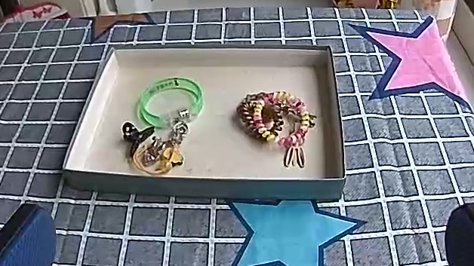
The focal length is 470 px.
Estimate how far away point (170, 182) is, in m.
0.447
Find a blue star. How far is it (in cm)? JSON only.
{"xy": [288, 233], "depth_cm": 42.9}
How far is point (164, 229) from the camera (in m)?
0.436
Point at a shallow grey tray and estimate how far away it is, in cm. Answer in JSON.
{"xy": [225, 162], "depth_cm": 49.4}
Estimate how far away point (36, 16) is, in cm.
139.1
